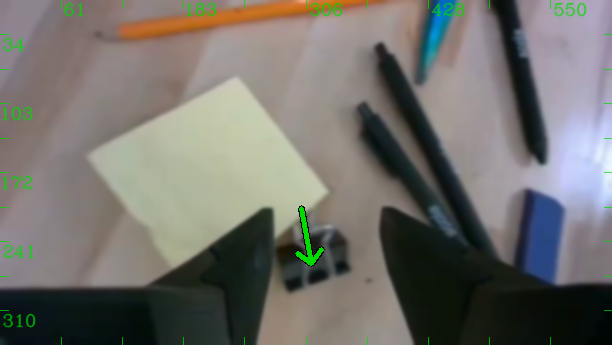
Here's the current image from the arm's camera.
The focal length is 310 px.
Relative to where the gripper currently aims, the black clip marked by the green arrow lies 0.007 metres left and 0.031 metres down.
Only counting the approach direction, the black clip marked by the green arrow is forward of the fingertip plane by 0.022 metres.
